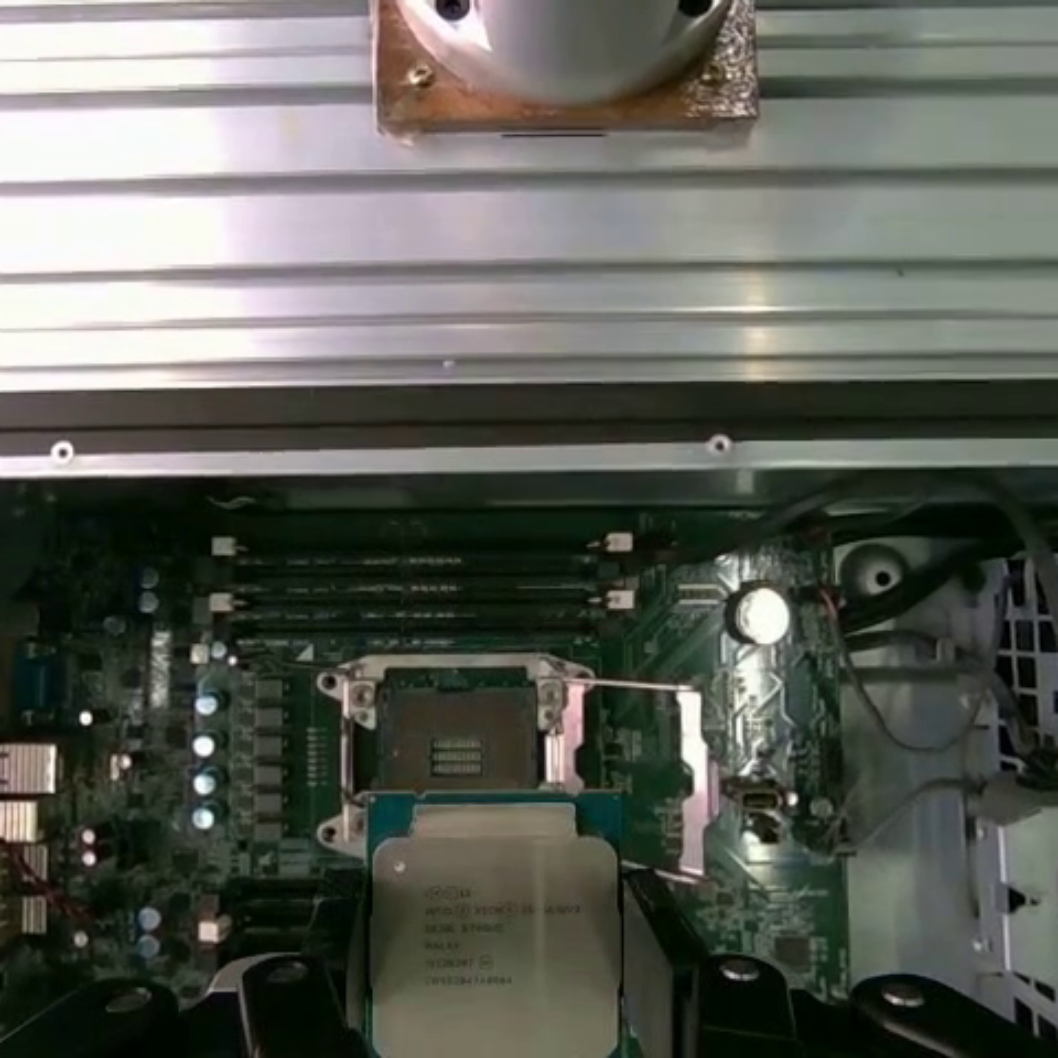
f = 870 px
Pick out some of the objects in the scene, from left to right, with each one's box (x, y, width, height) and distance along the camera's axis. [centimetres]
black RAM slot: [227, 549, 381, 26], 32.9 cm
black RAM slot: [229, 582, 373, 26], 32.8 cm
black RAM slot: [231, 619, 369, 25], 32.6 cm
black RAM slot: [231, 569, 371, 24], 32.8 cm
black RAM slot: [234, 626, 363, 42], 32.7 cm
black RAM slot: [238, 600, 368, 28], 32.7 cm
metal CPU socket: [375, 688, 167, 103], 32.1 cm
copper base metal block: [375, 0, 383, 137], 35.7 cm
silver metal bracket: [677, 690, 42, 185], 26.9 cm

